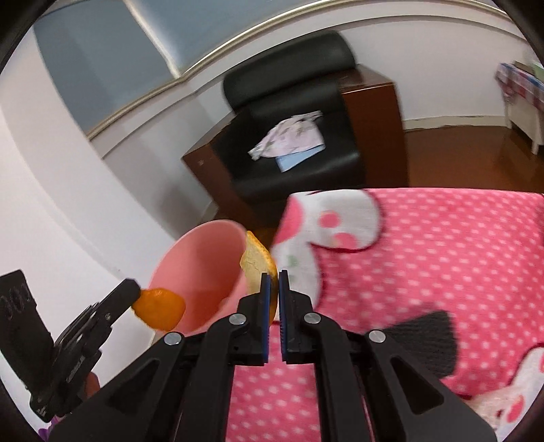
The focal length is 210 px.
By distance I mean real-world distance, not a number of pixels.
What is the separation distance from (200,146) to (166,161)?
0.499 m

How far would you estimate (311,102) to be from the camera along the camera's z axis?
0.947 metres

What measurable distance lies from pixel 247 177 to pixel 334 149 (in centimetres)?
36.4

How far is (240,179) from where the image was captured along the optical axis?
2.841 feet

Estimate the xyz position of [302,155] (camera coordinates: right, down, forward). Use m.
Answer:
(0.110, -0.253, 0.741)

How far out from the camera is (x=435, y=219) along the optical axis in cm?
20.2

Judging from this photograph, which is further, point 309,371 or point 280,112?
point 280,112

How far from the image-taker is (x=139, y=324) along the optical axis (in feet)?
2.631

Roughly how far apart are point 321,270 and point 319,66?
1.093m

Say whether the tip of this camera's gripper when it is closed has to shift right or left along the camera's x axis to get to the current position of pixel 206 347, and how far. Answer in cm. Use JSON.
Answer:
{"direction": "left", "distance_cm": 2.3}

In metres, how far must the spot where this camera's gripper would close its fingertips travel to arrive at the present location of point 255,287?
0.015

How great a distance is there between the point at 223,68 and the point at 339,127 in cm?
93.9

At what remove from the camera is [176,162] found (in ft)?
3.987

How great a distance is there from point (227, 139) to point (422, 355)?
968mm

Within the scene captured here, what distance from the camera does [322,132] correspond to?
2.643 feet

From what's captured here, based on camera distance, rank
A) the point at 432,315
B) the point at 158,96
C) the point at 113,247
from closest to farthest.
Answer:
1. the point at 432,315
2. the point at 113,247
3. the point at 158,96

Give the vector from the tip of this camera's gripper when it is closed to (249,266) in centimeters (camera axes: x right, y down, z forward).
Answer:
(-1.7, -0.8, 1.1)

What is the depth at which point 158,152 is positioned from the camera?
1092 mm

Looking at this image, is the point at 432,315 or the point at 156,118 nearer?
the point at 432,315

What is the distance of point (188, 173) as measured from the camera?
130.6cm

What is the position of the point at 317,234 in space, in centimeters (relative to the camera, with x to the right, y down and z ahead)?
(6.2, 1.3, 28.4)

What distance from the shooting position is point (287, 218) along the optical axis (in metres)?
0.329

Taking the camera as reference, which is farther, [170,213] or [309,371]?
[170,213]

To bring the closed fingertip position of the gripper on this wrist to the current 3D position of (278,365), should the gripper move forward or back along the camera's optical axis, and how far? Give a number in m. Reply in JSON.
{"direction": "forward", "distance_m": 0.057}

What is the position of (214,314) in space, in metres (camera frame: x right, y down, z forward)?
(-0.131, 0.202, 0.429)

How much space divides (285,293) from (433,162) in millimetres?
1238

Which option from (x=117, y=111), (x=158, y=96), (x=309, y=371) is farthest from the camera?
(x=158, y=96)
